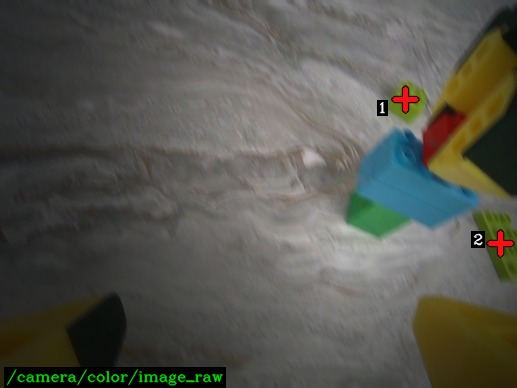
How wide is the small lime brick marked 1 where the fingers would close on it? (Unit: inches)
1.4 inches, roughly.
